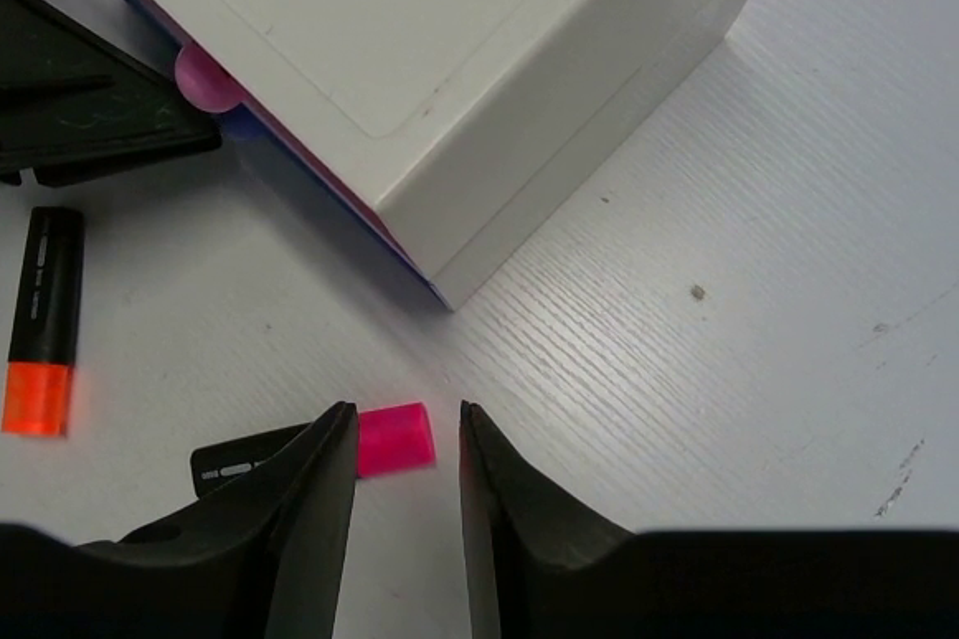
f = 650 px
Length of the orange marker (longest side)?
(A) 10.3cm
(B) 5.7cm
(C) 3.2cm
A
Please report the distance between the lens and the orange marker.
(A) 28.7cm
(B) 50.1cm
A
